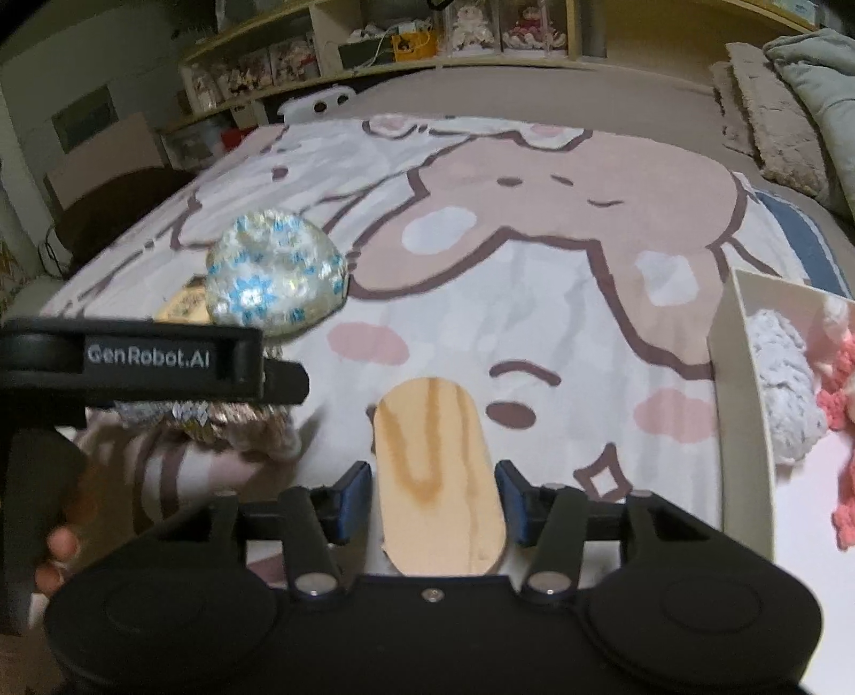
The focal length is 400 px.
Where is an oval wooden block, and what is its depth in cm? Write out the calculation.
Location: (441, 508)
Edges: (378, 483), (492, 472)
Size in the image = sqrt((492 - 378)**2 + (483 - 472)**2) = 115 px
Physical size ~ 3.7 cm
Depth = focal length * physical size / size in the image = 400 * 3.7 / 115 = 12.9 cm
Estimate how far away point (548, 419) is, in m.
0.177
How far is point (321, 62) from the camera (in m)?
0.884
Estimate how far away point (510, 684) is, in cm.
3.6
